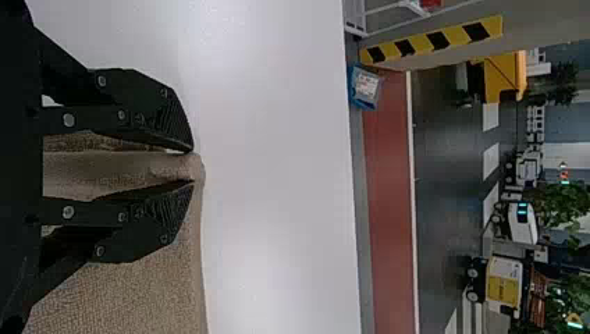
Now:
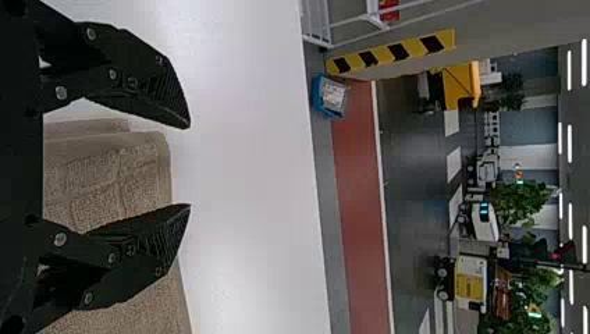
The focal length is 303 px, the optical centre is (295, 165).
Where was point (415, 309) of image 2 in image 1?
[442, 309]
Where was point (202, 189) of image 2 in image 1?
[237, 184]
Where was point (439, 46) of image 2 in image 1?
[483, 34]
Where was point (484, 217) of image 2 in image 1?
[522, 218]
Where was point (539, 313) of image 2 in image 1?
[579, 323]
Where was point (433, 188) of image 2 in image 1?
[467, 185]
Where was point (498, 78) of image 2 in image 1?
[547, 69]
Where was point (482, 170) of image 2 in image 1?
[522, 168]
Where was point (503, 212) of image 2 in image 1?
[543, 213]
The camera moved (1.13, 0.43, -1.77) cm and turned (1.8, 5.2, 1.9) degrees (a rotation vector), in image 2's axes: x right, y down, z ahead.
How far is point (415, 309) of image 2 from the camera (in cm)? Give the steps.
In image 1: (442, 309)
Lens distortion: small
Without the rotation = (442, 309) rotated by (-1.8, -5.2, -1.9) degrees = (416, 310)
Shift in x = 416 − 415 = 1 px, too small to triangulate
Depth by eye ≈ 388.9 cm
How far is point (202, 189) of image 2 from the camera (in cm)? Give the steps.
In image 1: (237, 184)
Lens distortion: small
Without the rotation = (237, 184) rotated by (-1.8, -5.2, -1.9) degrees = (209, 197)
Shift in y = 197 − 189 = 8 px, too small to triangulate
Depth by eye ≈ 27.8 cm
